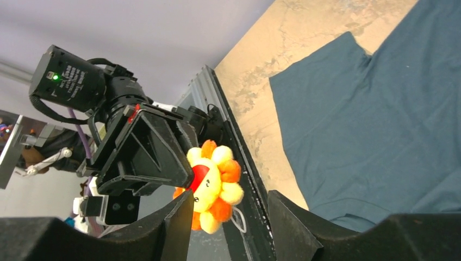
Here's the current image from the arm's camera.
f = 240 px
tool tip to the garment at column 368, row 108, distance please
A) 0.346 meters B) 0.108 meters C) 0.193 meters D) 0.060 meters
A) 0.346 meters
